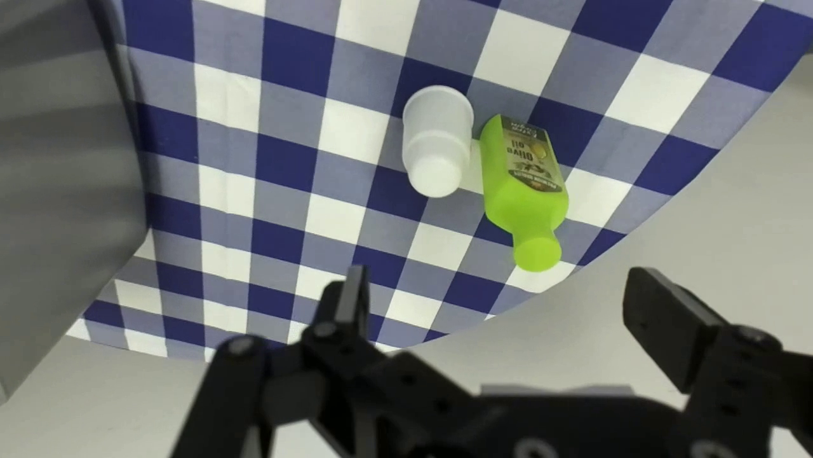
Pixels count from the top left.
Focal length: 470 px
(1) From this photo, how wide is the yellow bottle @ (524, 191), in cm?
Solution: 4 cm
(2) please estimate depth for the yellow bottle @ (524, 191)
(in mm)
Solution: 221 mm
